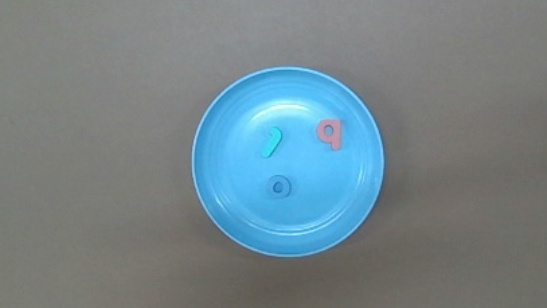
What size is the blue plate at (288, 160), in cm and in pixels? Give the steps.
True size ≈ 19.6 cm
Edge pixels: (192, 162), (383, 162)
Apparent size = 383 − 192 = 191 px
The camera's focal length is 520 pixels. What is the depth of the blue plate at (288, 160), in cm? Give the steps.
Distance from the camera = focal length × true size / apparent size = 520 × 19.6 / 191 = 53.4 cm
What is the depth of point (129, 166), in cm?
56.0
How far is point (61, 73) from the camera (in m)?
0.55
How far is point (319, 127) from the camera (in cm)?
54.5
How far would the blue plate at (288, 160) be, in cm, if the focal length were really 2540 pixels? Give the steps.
Distance from the camera = focal length × true size / apparent size = 2540 × 19.6 / 191 = 260.6 cm
